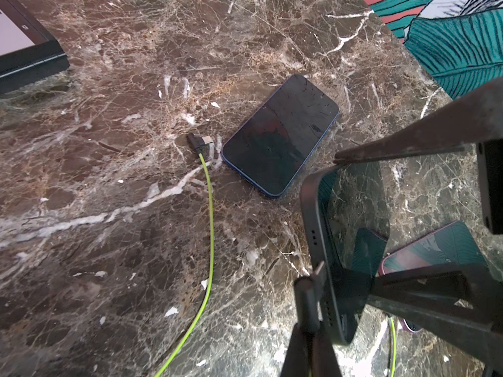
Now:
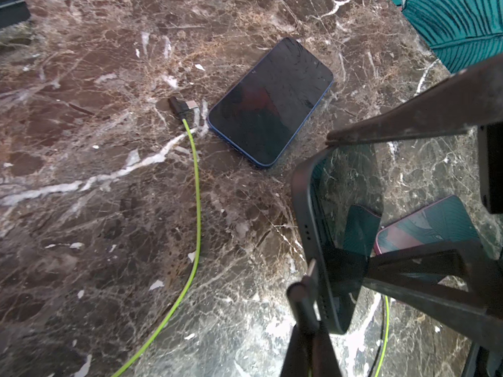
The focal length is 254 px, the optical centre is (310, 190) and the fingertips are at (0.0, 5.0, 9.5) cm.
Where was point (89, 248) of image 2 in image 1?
[112, 276]
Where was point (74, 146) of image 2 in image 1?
[102, 181]
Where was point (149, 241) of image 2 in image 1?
[166, 270]
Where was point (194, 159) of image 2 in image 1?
[209, 191]
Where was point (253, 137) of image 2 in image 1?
[263, 168]
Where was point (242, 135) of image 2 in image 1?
[252, 167]
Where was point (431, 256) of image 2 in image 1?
[436, 277]
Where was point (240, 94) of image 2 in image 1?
[251, 128]
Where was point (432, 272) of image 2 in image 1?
[437, 293]
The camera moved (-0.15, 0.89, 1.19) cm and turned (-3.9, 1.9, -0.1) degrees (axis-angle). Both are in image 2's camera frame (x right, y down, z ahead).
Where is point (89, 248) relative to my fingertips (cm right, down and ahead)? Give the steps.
Same point in image 1: (112, 276)
Lens distortion: small
Corrected for the turn = (112, 276) rotated by (3.9, -1.9, 0.1) degrees = (102, 259)
Parallax in x = 102 - 89 = 13 px
Pixels from centre = 102 - 310 = -208 px
Depth = (focal length * move right - pixels from centre * move ahead) / parallax = (254 * (-0.15) - (-208) * 1.19) / 13 = (-38.1 - (-247.52)) / 13 = 209.42 / 13 = 16.1 cm
Right of the camera: about -14.0 cm
Down from the camera: about 3.5 cm
From the fingertips = (right, down, depth) - fingertips = (-14.0, 3.5, 16.1) - (0.0, 5.0, 9.5) = (-14.0, -1.5, 6.6) cm
Between the fingers? no
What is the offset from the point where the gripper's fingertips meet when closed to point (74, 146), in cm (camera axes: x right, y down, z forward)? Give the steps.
Same point in image 1: (102, 181)
Lens distortion: small, but non-square pixels can throw off triangulation
Estimated depth: about 18.0 cm
Right of the camera: about -16.7 cm
Down from the camera: about -2.9 cm
From the fingertips = (right, down, depth) - fingertips = (-16.7, -2.9, 18.0) - (0.0, 5.0, 9.5) = (-16.7, -7.9, 8.5) cm
Between the fingers? no
